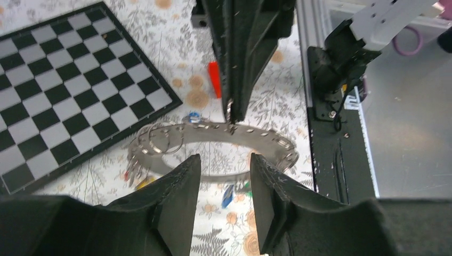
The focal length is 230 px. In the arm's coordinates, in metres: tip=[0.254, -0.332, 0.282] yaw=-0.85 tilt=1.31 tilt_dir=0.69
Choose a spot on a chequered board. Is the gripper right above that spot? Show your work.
Chequered board: at (85, 90)
Spot straight below the gripper: (205, 207)
Error right in the picture ≈ -0.231 m
Error up in the picture ≈ 0.198 m
Picture right, in the arm's axes = (cos(yaw), sin(yaw)) = (cos(-0.85), sin(-0.85)) = (0.660, -0.751)
Picture up, in the arm's axes = (-sin(yaw), cos(yaw)) = (0.751, 0.660)
Move = error right × picture right + error up × picture up = -0.231 × (0.660, -0.751) + 0.198 × (0.751, 0.660) = (-0.004, 0.304) m
Goal = tip + move = (0.254, -0.332) + (-0.004, 0.304) = (0.250, -0.028) m
Length of the move = √((-0.004)² + 0.304²) = 0.304 m
Lined up (within 0.02 m)? 0.304 ≥ 0.02, so no
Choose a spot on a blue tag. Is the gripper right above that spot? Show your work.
Blue tag: at (226, 201)
Spot straight below the gripper: (205, 207)
Error right in the picture ≈ 0.036 m
Error up in the picture ≈ 0.009 m
Picture right, in the arm's axes = (cos(yaw), sin(yaw)) = (cos(-0.85), sin(-0.85)) = (0.660, -0.751)
Picture up, in the arm's axes = (-sin(yaw), cos(yaw)) = (0.751, 0.660)
Move = error right × picture right + error up × picture up = 0.036 × (0.660, -0.751) + 0.009 × (0.751, 0.660) = (0.031, -0.021) m
Goal = tip + move = (0.254, -0.332) + (0.031, -0.021) = (0.285, -0.353) m
Length of the move = √(0.031² + (-0.021)²) = 0.037 m
Lined up (within 0.02 m)? 0.037 ≥ 0.02, so no
